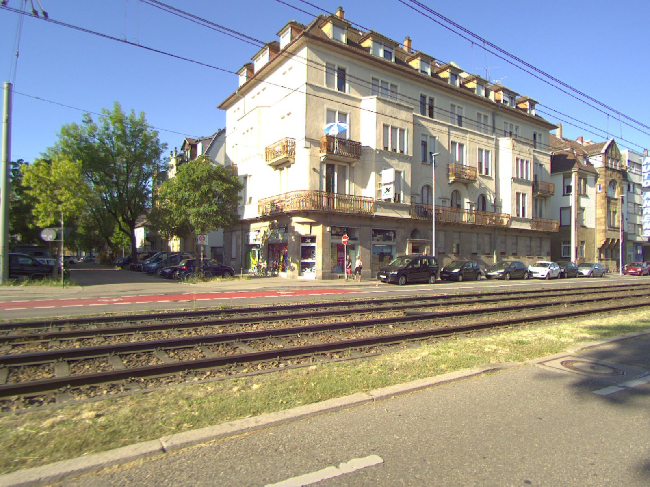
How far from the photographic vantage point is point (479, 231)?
38.0 metres

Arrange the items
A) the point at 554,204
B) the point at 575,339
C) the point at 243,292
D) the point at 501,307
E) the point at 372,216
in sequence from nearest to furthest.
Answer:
the point at 575,339
the point at 501,307
the point at 243,292
the point at 372,216
the point at 554,204

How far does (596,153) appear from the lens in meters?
51.4

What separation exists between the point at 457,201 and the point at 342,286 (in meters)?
19.7

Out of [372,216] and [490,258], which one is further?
[490,258]

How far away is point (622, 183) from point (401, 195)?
46.8 meters

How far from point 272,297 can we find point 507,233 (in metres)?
32.9

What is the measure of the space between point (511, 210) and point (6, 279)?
3982cm

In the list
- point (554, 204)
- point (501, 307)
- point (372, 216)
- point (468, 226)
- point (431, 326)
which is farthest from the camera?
point (554, 204)

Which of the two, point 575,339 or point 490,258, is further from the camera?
point 490,258

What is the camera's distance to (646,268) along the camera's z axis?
50.4 meters

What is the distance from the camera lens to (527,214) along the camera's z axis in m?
41.4

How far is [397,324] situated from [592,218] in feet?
173

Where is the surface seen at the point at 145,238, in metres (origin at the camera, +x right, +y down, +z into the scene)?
(-31.79, -0.80, 69.05)

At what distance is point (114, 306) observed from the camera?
11.1m

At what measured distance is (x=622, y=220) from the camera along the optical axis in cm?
5719

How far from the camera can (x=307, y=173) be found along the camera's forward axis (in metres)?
26.8

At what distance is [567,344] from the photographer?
6.72 m

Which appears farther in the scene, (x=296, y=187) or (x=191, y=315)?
(x=296, y=187)

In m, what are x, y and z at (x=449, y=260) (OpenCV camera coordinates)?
(10.76, 1.42, 35.49)

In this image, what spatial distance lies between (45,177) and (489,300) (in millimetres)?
21264

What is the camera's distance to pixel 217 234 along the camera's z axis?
145 feet

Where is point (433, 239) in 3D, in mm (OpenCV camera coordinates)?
(9059, -339, 34196)
